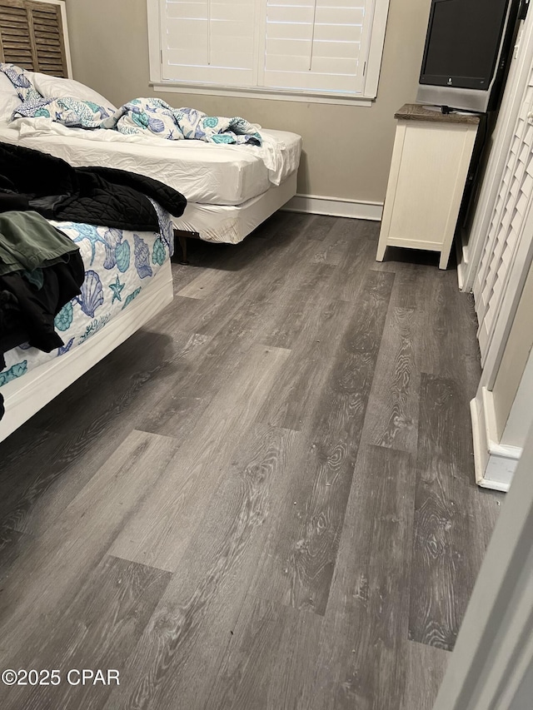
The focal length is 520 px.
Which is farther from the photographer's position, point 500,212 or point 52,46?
point 52,46

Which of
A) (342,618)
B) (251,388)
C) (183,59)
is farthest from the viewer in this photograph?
(183,59)

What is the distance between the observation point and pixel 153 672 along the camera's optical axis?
1.02 meters

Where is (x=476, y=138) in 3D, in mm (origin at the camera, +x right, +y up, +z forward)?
(1367, 1407, 3385)

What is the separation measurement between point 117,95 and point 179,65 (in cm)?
65

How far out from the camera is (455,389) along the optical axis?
1.99 metres

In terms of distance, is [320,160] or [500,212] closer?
[500,212]

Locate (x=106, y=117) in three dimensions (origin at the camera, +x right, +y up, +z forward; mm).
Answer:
(-1067, 1579, 3465)

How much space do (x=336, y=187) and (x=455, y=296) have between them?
176cm

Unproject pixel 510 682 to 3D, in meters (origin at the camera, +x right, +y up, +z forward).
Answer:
(0.24, -0.32, 0.51)

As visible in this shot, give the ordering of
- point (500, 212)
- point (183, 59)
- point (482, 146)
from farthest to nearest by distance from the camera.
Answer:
point (183, 59), point (482, 146), point (500, 212)

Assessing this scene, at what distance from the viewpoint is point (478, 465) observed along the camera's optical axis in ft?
5.14

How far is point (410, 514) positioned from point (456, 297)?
1.73 meters

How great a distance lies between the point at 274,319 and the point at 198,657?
166 cm

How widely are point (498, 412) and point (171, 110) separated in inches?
113

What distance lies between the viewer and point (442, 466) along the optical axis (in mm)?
1595

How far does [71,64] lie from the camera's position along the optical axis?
4.41 metres

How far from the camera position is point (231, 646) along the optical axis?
3.52 ft

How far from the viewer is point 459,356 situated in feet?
7.30

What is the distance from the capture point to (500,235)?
2178 millimetres

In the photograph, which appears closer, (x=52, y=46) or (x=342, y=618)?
(x=342, y=618)

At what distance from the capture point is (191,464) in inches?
61.2

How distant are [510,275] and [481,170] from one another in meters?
1.81
